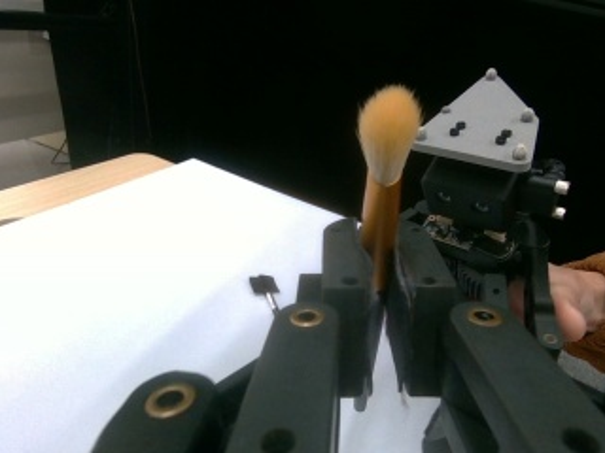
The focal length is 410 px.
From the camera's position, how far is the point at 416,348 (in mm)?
78

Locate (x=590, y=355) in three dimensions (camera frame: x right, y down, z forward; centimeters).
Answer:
(20.4, 9.2, 27.3)

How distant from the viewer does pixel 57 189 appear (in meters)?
0.525

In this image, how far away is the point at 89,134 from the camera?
4.432ft

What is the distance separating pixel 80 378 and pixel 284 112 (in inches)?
37.64

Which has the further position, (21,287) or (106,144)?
(106,144)

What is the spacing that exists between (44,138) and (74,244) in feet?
6.184

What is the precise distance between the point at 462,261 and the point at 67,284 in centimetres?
32.0

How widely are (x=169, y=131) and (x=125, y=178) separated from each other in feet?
2.968

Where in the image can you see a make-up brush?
(388, 133)

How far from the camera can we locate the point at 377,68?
96.0 centimetres

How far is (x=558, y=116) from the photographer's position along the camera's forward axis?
2.647 ft

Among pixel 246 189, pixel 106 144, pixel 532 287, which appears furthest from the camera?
pixel 106 144

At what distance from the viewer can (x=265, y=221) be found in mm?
502

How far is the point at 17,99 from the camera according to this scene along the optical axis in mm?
1518

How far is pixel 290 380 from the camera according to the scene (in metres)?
0.056

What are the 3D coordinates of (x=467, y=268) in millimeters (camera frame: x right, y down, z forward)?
(85, 22, 205)
